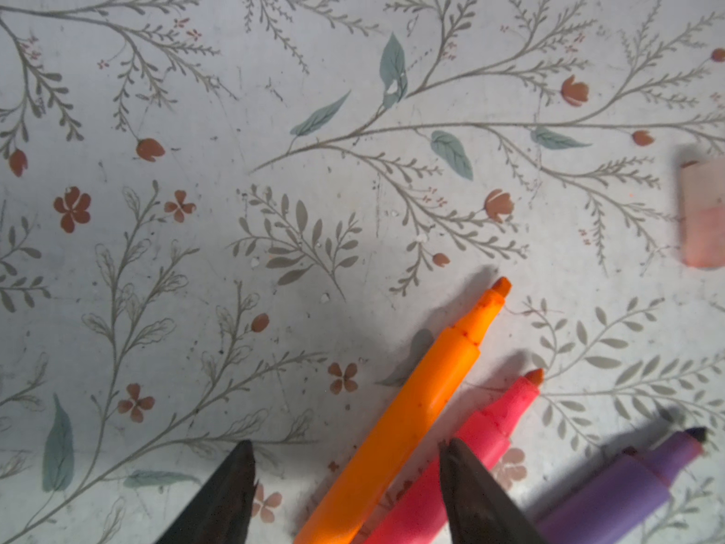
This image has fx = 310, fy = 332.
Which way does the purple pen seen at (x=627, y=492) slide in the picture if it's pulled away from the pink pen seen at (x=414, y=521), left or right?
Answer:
right
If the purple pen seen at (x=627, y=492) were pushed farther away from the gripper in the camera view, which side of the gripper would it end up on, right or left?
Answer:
right
